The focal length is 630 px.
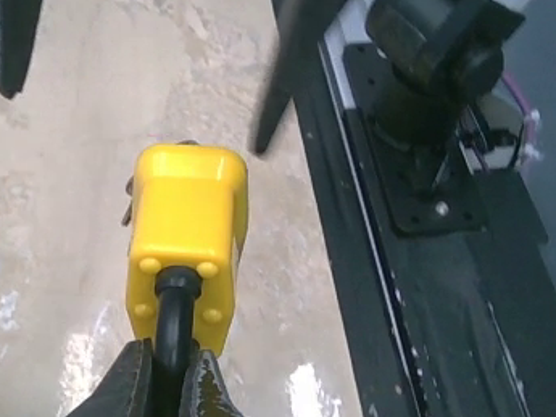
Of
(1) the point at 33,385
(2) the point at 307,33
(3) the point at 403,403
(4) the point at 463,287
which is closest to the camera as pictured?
(2) the point at 307,33

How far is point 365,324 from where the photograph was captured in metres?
0.434

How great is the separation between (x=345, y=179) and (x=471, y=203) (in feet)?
0.311

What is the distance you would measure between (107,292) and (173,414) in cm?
30.9

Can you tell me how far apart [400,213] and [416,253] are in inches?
1.28

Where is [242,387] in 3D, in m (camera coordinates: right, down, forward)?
(-0.023, 0.114, 0.394)

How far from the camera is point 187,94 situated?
537 mm

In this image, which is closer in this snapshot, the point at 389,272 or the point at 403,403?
the point at 403,403

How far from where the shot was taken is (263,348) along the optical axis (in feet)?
1.352

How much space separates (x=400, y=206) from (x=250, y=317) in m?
0.144

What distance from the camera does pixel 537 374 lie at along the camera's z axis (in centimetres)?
41.9

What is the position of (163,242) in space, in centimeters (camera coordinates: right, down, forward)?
(-2.5, 0.7, 13.6)

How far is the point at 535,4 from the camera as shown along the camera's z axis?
2.122ft

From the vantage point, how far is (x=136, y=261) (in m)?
0.136

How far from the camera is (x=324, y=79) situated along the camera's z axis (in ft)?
1.862

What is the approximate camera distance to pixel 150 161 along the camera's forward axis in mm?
151

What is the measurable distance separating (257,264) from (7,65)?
0.300 meters

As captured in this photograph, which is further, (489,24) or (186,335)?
(489,24)

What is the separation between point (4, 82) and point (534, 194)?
436 mm

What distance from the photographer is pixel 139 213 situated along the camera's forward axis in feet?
0.466

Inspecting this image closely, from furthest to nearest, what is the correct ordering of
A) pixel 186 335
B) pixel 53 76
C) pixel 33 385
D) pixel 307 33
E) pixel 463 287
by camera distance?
pixel 53 76 → pixel 463 287 → pixel 33 385 → pixel 307 33 → pixel 186 335

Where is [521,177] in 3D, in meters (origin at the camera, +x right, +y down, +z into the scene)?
(0.188, -0.023, 0.516)

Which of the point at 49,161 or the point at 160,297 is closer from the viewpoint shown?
the point at 160,297
